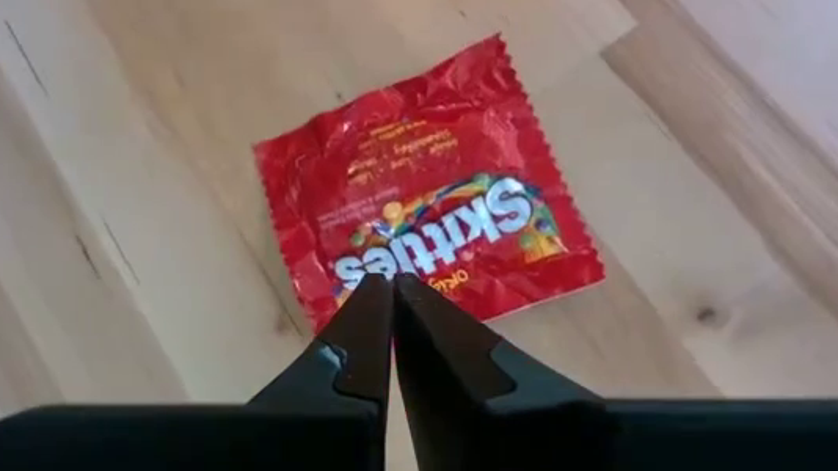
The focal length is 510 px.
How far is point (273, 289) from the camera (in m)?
0.162
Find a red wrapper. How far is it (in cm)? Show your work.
Pixel: (415, 187)
Edges: (290, 271), (551, 155)
Span in the image = sqrt((551 - 290)^2 + (271 - 155)^2) = 286 px
True span: about 8.3 cm
Depth = focal length * true span / span in the image = 510 * 8.3 / 286 = 14.8 cm
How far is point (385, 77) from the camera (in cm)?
15.6
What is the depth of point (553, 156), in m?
0.144
